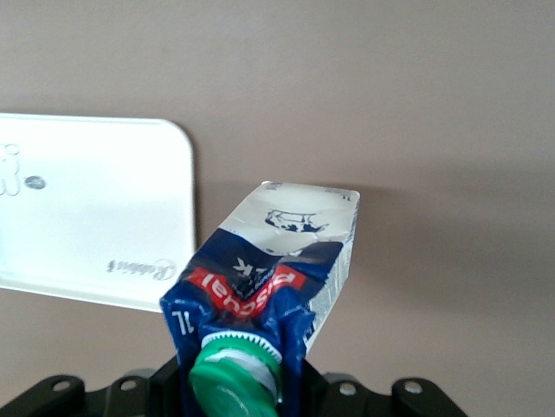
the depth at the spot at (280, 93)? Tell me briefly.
Relative to the camera, the spot at (280, 93) sits at a depth of 363 millimetres.
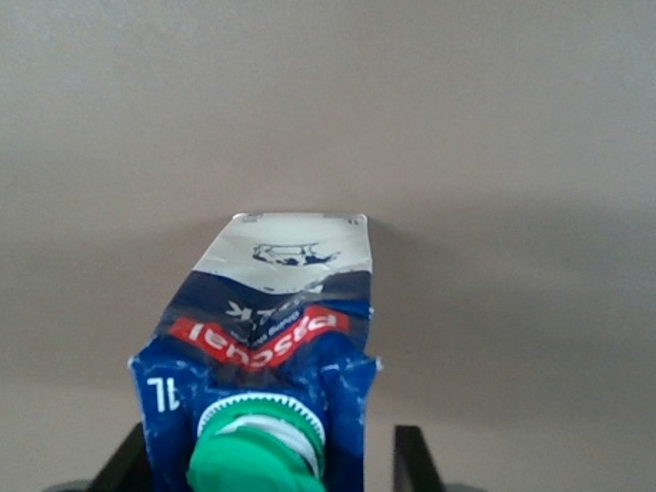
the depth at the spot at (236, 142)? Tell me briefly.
Relative to the camera, the spot at (236, 142) sits at a depth of 299 millimetres.
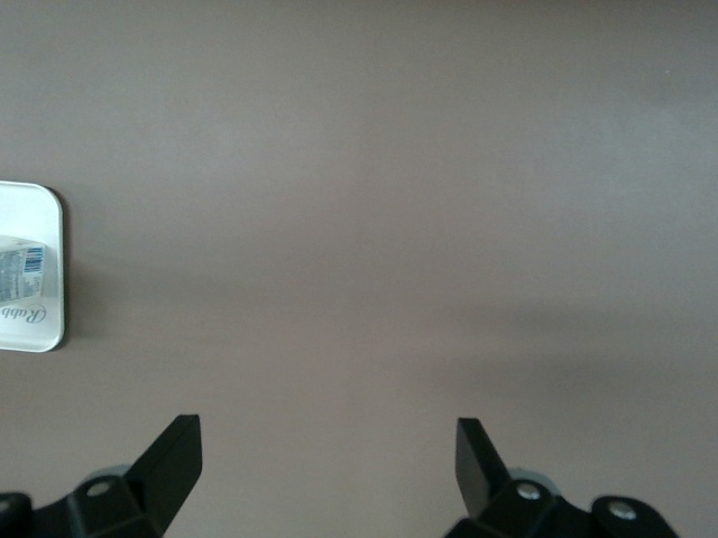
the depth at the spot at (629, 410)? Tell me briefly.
Relative to the camera, the spot at (629, 410) sits at a depth of 564 millimetres.
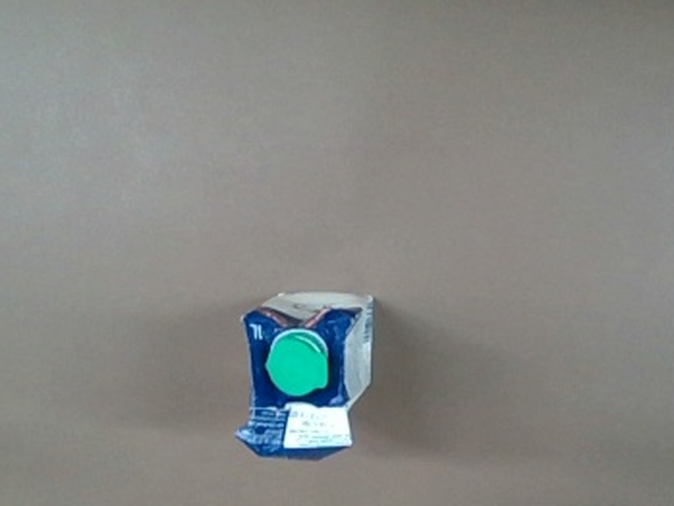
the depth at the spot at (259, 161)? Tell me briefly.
Relative to the camera, the spot at (259, 161) sits at a depth of 588 millimetres.
